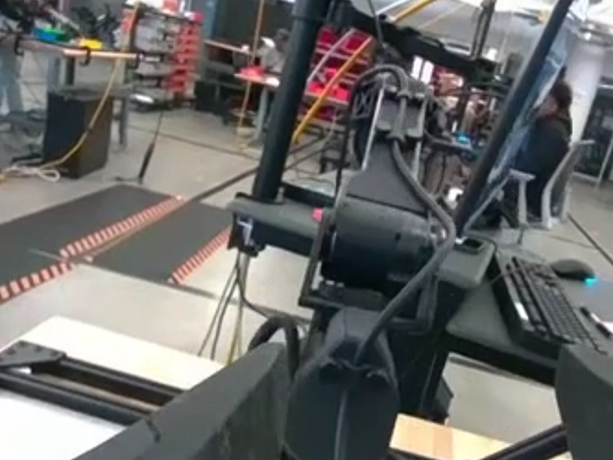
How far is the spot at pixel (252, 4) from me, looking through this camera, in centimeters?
About 537.2 centimeters.
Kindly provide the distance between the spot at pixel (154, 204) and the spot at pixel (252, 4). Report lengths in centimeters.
Around 234.5 centimeters, point to point.
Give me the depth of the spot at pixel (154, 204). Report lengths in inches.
Depth: 155.2 inches.
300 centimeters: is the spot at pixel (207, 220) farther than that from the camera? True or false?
True.
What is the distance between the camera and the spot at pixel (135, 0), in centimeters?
Somewhere near 518.9 centimeters.
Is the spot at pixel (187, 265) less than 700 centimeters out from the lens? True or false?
True.
